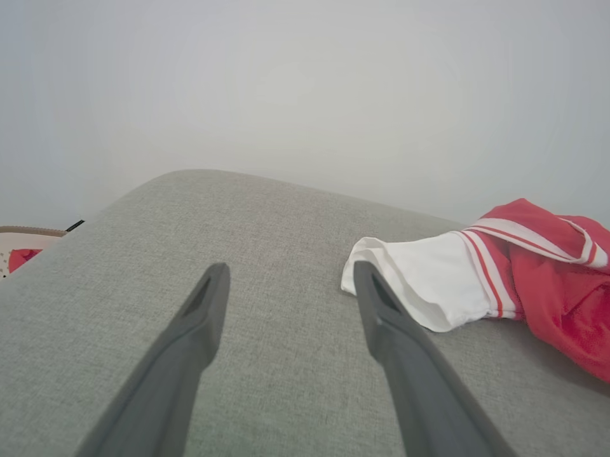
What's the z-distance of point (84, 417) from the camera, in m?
approximately 0.162 m
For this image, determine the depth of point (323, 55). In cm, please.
approximately 49.1 cm
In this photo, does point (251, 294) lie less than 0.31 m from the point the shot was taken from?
yes
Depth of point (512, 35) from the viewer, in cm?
approximately 43.3 cm
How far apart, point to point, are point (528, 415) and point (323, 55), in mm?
approximately 503 mm
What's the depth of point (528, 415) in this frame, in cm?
approximately 18.9 cm
